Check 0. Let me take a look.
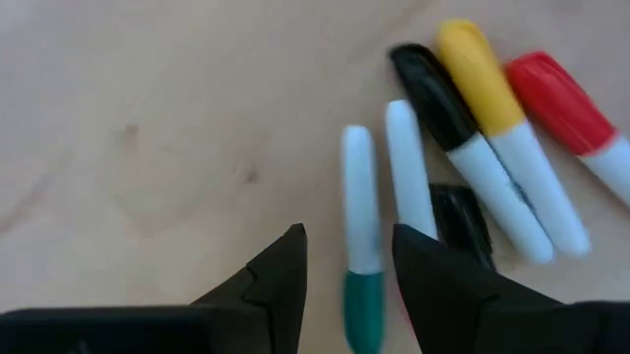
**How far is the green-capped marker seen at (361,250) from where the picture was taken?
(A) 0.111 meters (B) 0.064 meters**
A

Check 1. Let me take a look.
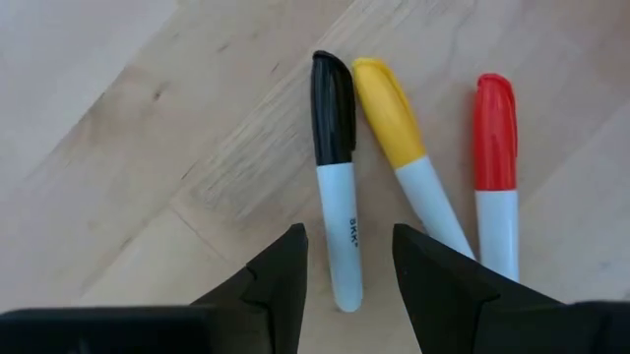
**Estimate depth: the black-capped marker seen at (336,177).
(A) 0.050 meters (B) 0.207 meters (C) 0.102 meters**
C

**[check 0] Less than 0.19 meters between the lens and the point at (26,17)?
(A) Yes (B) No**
A

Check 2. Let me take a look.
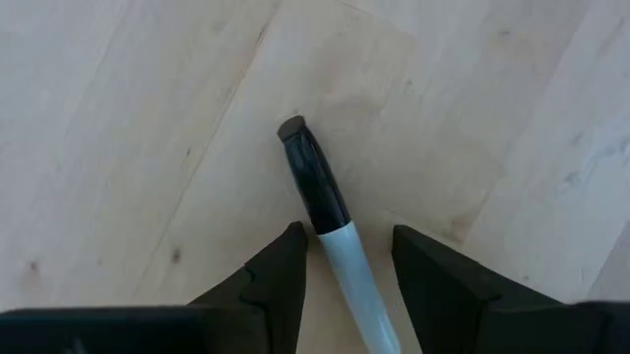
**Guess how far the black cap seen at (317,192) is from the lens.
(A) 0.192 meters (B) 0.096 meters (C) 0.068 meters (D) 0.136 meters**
B

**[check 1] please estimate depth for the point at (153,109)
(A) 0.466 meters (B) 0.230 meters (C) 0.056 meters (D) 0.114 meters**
D

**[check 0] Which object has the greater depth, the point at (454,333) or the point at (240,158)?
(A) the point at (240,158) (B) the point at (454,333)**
A

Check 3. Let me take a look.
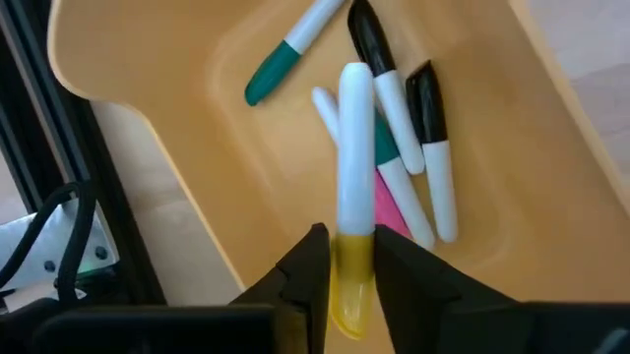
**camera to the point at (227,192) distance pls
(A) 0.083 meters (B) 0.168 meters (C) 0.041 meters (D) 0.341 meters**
B

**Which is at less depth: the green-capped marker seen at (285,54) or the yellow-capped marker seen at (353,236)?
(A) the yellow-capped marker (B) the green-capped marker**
A

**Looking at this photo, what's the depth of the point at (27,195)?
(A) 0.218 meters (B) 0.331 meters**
A

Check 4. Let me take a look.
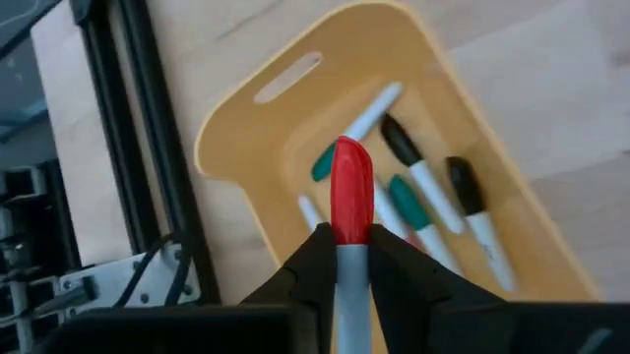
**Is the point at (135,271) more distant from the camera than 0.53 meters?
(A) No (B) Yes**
A

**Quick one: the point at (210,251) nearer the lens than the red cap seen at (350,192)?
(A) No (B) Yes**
A

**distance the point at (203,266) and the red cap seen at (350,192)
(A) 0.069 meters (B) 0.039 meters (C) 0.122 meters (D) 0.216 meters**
D

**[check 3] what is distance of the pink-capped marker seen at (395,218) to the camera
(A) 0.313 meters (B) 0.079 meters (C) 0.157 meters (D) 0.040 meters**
C

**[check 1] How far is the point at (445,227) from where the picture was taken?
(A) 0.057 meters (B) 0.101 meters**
B

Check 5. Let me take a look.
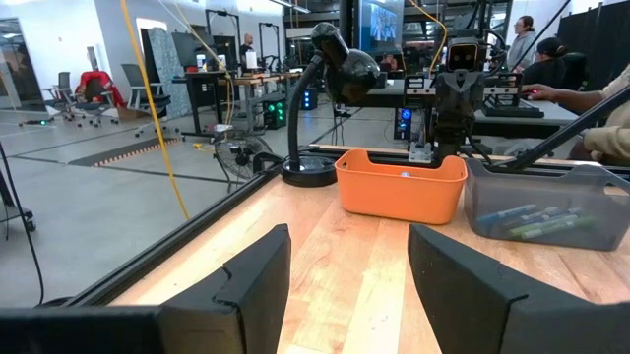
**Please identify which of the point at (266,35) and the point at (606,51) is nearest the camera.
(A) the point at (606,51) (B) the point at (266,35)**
A

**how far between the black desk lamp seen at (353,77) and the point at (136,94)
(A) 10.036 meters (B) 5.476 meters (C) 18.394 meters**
B

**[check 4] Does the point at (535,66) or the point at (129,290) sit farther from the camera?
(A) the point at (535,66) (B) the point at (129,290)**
B

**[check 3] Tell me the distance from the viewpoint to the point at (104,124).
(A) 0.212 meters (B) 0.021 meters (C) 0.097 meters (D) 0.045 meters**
A

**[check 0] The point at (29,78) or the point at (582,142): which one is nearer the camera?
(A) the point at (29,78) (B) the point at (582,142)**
B

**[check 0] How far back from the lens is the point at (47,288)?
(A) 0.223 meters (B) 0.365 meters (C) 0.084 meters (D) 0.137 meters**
D

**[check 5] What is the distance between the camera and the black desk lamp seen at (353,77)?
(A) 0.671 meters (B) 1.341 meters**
A

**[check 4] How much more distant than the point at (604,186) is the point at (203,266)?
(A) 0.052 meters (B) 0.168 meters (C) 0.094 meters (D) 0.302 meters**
C

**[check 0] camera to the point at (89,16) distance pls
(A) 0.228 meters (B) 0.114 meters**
B

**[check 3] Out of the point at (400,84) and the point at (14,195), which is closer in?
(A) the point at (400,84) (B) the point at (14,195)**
A

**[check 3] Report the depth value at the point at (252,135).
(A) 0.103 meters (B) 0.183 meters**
B

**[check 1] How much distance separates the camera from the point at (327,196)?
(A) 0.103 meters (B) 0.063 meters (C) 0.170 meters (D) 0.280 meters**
A

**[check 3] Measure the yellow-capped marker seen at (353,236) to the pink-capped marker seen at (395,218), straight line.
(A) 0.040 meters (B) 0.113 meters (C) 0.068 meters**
C

